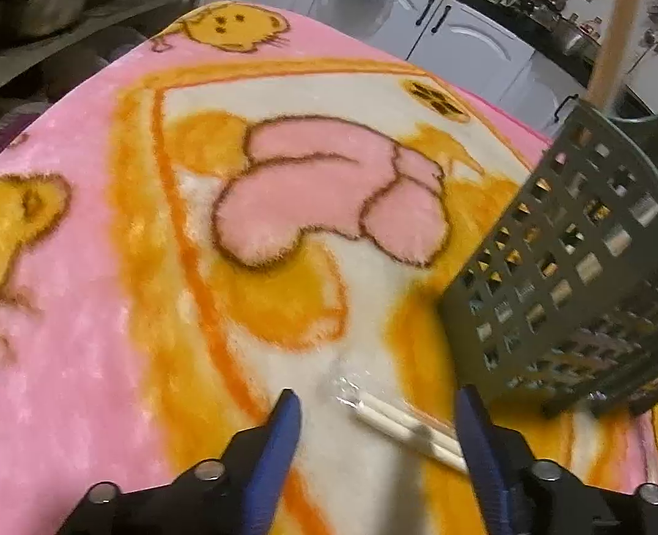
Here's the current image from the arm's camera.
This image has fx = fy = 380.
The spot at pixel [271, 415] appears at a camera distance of 10cm.
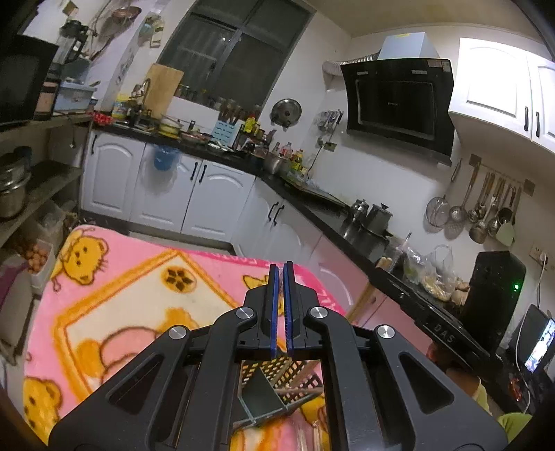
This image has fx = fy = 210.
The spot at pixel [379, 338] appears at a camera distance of 6cm.
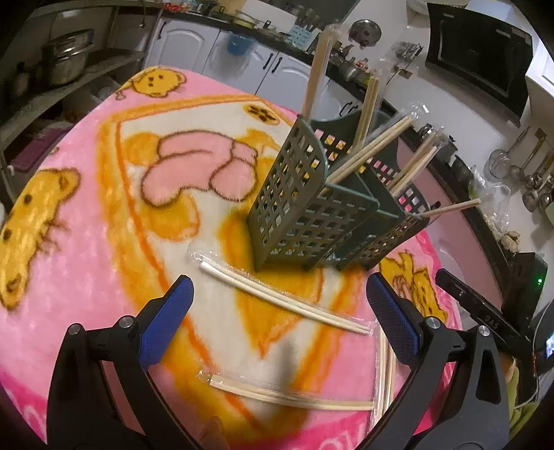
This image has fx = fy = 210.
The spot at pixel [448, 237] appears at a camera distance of 48cm.
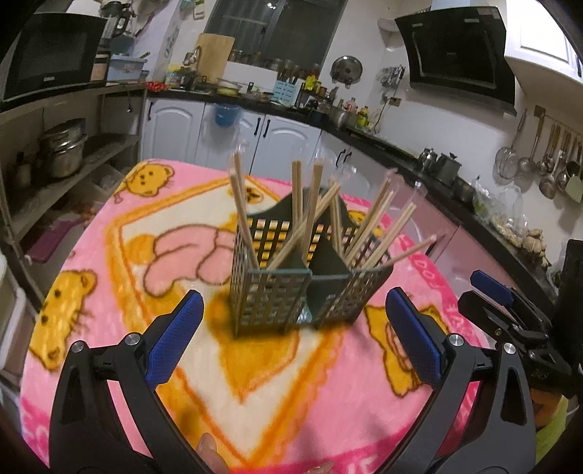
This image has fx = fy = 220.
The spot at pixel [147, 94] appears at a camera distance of 102cm.
